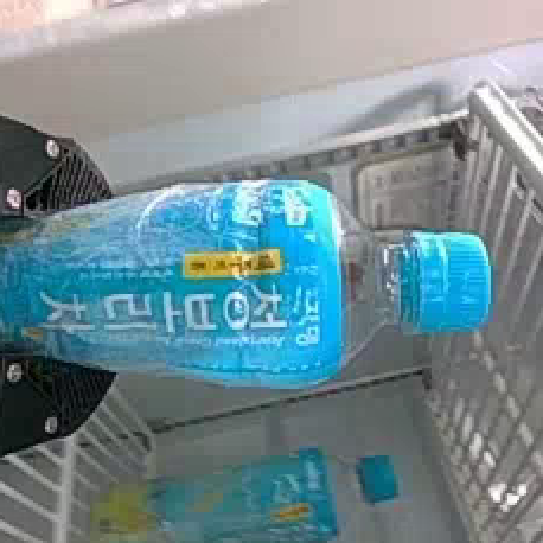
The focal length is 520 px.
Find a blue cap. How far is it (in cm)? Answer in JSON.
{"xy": [446, 264], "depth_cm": 11.4}
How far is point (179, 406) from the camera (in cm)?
48.7
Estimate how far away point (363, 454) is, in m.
0.491
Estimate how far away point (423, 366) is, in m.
0.497
